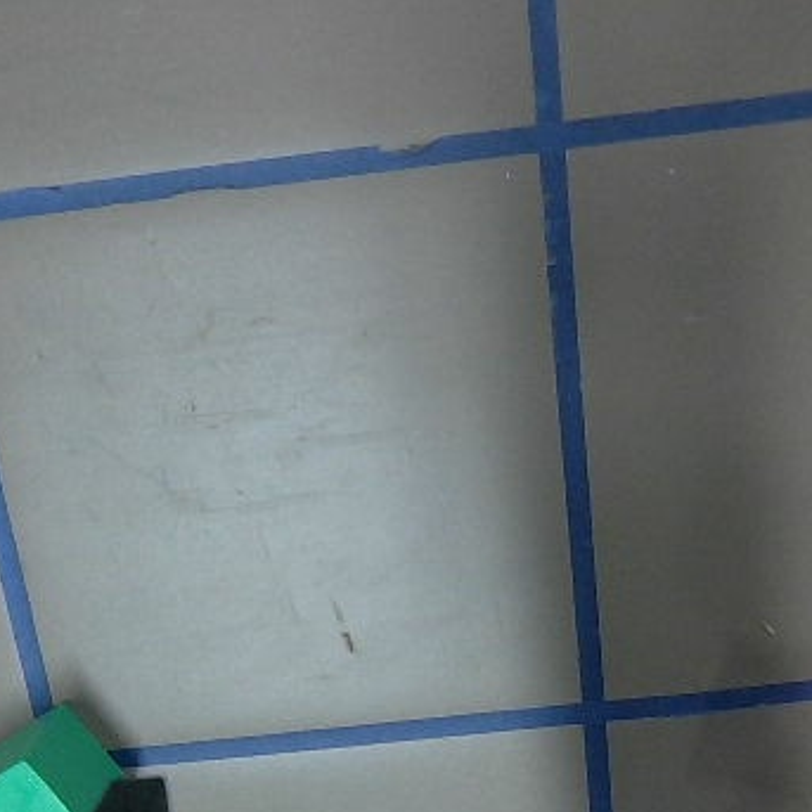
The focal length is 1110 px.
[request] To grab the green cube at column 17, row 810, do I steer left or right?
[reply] left
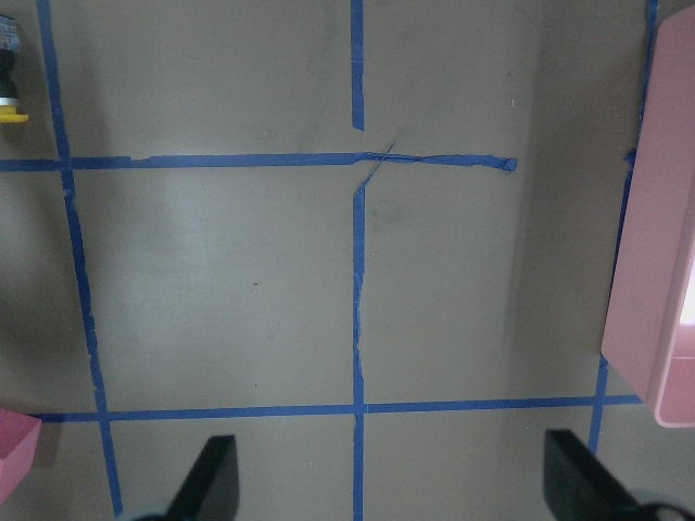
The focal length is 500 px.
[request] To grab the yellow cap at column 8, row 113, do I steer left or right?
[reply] left
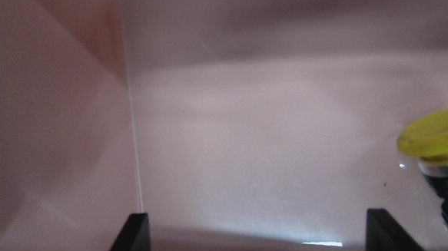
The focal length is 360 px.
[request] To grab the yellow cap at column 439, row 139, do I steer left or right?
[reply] right
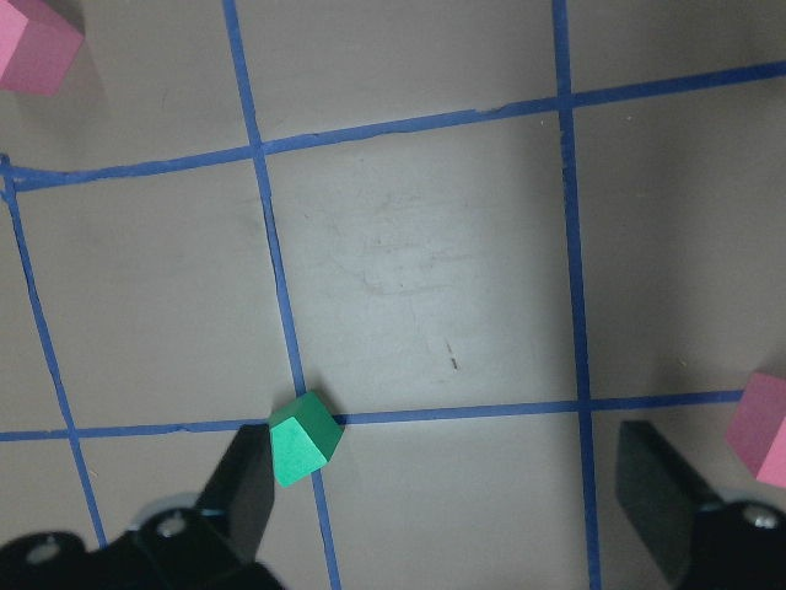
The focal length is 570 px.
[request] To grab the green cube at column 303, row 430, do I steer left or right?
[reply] left
